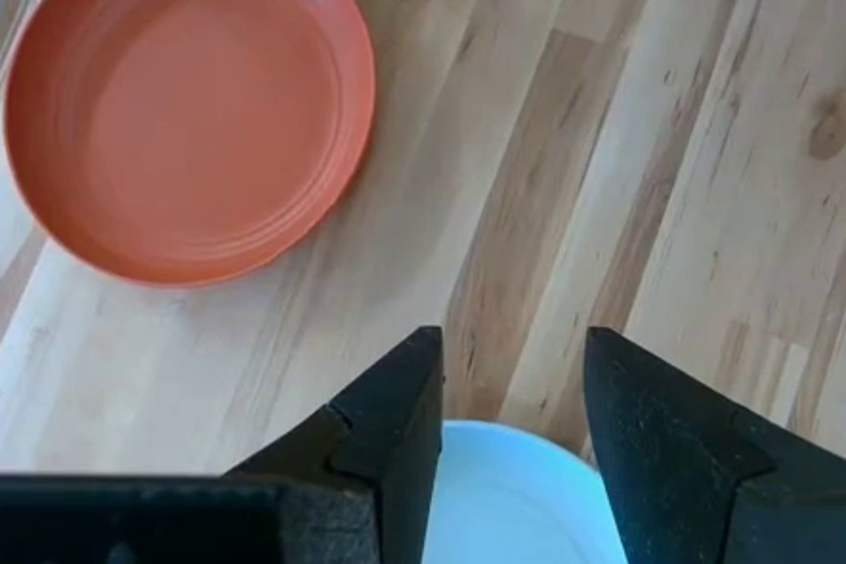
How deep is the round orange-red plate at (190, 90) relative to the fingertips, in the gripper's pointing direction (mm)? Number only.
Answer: 252
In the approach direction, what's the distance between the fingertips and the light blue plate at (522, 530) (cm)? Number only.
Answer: 14.0
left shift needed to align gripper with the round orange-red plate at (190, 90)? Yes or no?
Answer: Yes.
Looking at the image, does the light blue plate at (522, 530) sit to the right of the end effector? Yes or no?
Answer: Yes.
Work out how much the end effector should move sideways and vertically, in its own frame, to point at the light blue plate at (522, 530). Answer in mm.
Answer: right 18; down 178
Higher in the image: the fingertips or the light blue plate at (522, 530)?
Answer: The fingertips.
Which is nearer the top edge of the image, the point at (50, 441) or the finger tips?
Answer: The finger tips.
